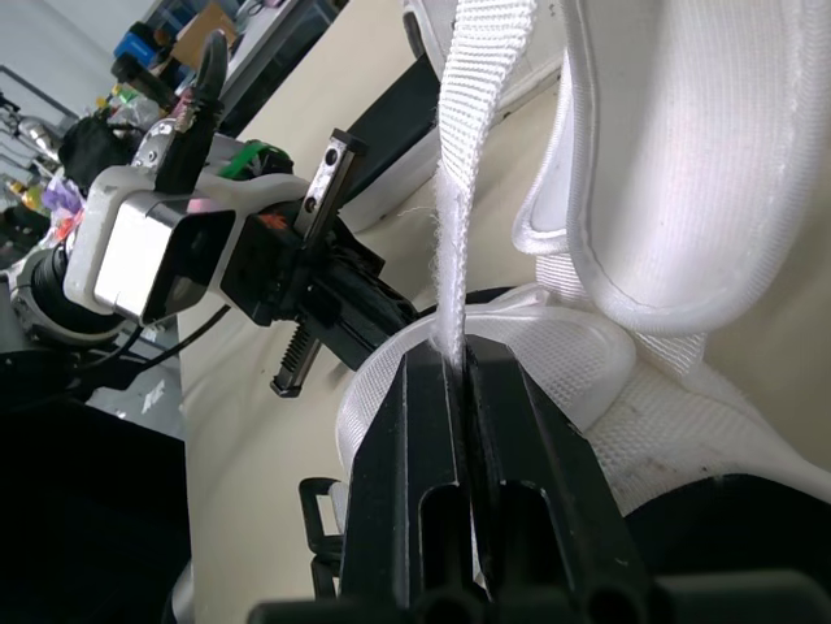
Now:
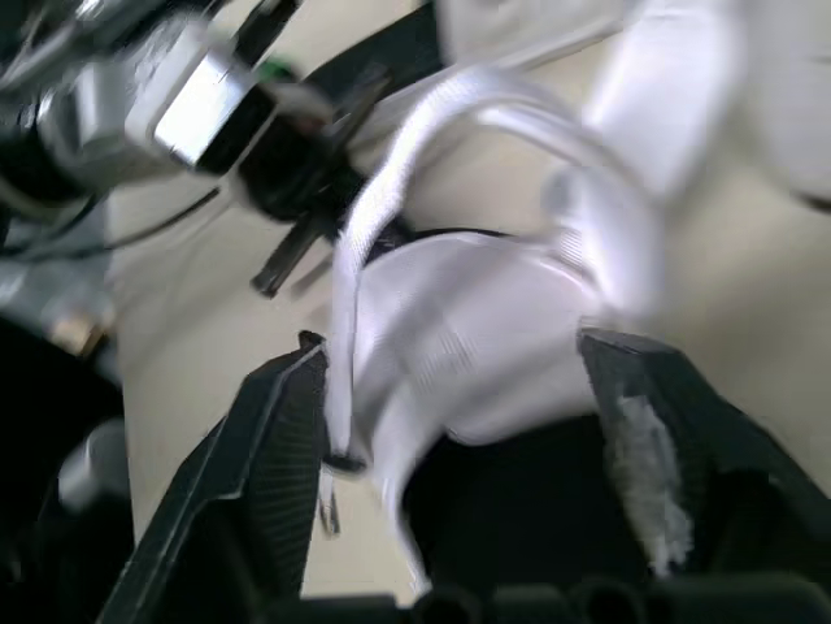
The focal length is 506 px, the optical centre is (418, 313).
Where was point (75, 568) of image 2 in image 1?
out of view
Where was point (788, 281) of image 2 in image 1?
out of view
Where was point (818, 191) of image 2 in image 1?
out of view
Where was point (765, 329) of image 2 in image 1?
out of view
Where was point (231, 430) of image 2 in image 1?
on the gripper
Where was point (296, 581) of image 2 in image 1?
on the gripper
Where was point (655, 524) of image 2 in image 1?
on the gripper
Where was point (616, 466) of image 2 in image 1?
on the gripper
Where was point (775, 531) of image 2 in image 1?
on the gripper
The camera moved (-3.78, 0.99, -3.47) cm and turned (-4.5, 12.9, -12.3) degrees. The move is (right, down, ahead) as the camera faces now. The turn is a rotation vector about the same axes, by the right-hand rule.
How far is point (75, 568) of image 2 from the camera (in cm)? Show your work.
Match in image 1: out of view, so can't triangulate
Estimated depth ≈ 30.1 cm
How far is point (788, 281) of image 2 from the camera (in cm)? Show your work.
Match in image 1: out of view, so can't triangulate
Estimated depth ≈ 19.1 cm
